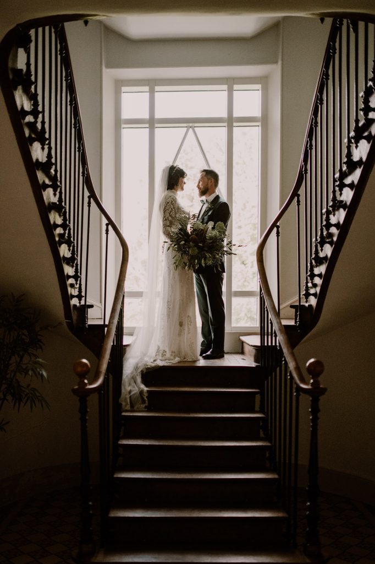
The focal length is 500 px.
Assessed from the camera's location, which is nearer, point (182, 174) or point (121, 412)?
point (121, 412)

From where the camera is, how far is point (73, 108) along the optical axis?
3695 millimetres

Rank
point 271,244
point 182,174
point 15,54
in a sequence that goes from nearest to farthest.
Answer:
point 15,54, point 182,174, point 271,244

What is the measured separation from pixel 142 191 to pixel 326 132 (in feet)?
9.73

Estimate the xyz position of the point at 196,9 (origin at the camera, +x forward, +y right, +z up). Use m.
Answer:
(2.61, 0.04, 1.42)

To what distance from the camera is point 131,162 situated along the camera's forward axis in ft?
19.7

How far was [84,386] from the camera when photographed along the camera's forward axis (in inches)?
106

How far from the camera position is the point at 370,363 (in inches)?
193

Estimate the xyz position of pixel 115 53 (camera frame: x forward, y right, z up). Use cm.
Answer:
(575, -83, 263)

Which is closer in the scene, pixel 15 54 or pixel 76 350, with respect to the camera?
pixel 15 54

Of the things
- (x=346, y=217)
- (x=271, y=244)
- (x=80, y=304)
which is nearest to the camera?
(x=346, y=217)

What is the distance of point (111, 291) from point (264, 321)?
238 cm

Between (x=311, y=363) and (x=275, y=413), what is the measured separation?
97cm

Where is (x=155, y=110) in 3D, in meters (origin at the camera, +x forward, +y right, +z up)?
(5.99, -0.38, 2.05)

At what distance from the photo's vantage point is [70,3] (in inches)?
99.4

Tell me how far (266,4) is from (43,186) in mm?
1680

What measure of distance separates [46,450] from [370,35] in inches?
202

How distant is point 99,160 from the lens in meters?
5.61

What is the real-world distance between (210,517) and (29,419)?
239 cm

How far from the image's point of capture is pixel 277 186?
18.1ft

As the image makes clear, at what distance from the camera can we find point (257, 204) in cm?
586

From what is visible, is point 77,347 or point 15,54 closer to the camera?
point 15,54

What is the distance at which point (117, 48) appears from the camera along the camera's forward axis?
5.75 m
